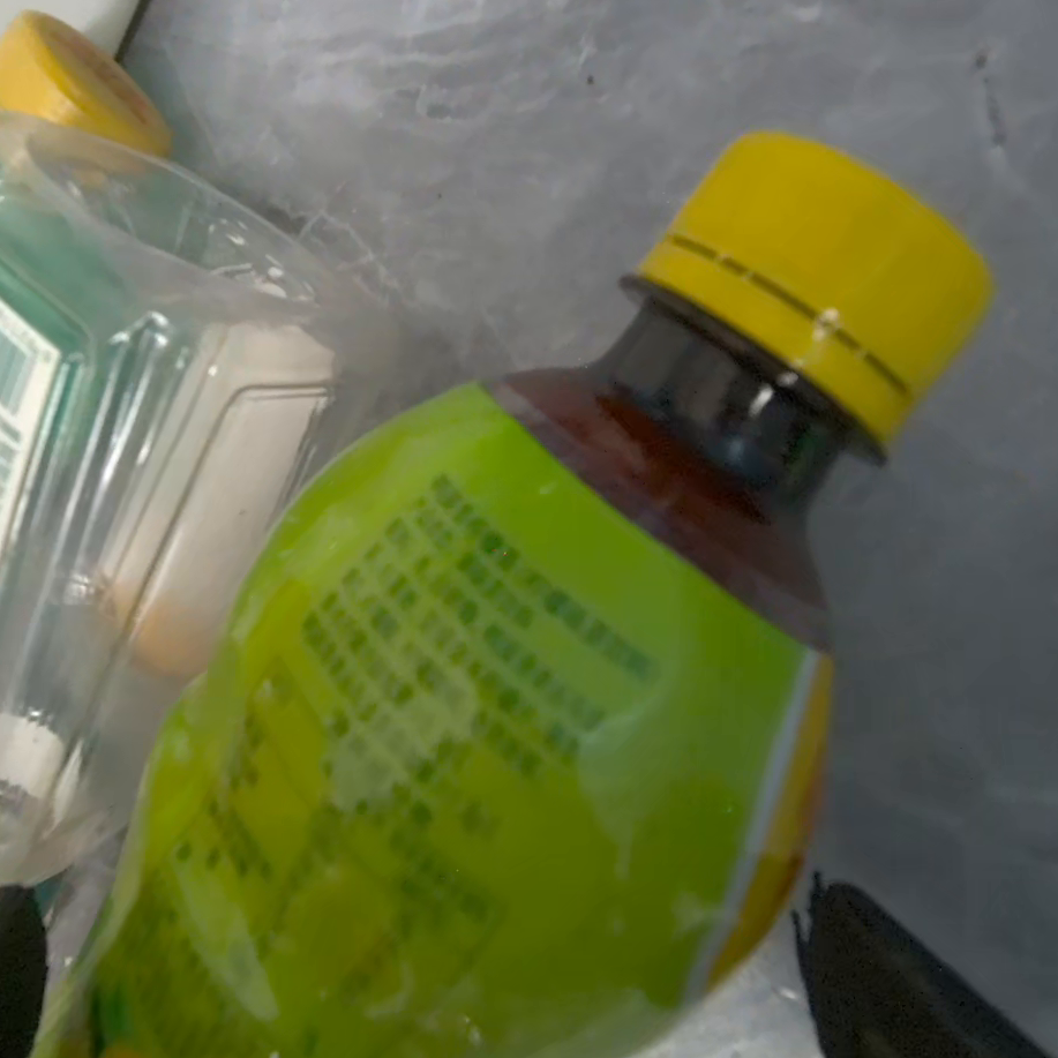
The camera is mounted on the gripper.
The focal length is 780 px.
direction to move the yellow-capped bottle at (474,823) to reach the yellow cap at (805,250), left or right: right
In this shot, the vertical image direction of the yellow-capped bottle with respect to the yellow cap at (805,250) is down.
